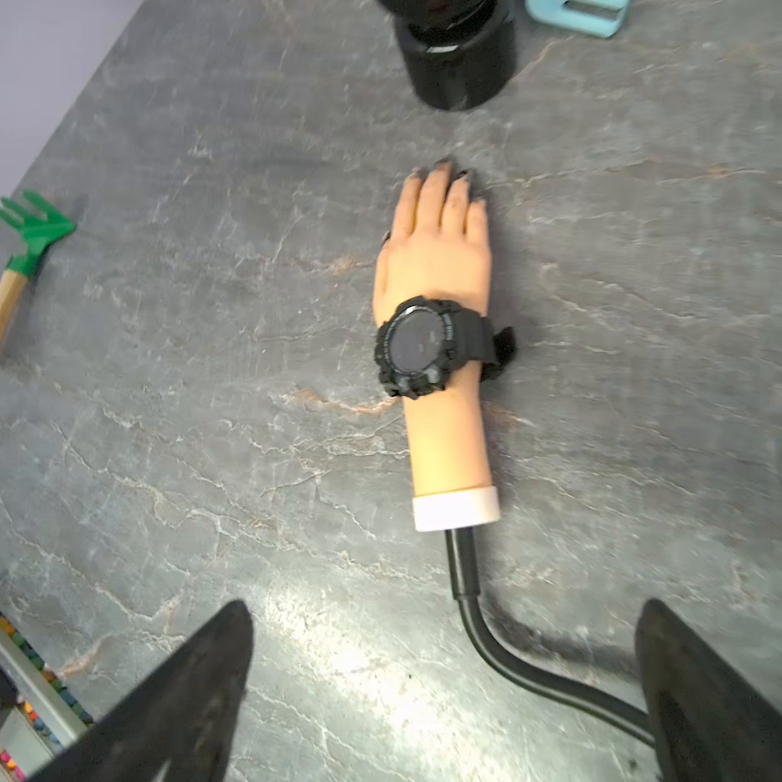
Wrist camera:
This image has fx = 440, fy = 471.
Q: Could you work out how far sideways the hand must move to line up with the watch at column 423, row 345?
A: 0.010 metres left.
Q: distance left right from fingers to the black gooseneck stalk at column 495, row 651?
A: 0.028 metres right.
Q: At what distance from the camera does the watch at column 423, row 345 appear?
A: 0.240 metres.
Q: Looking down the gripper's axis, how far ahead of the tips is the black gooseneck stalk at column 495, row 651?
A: 0.085 metres.
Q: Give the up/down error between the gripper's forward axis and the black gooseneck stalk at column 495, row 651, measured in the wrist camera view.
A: 0.134 metres down.
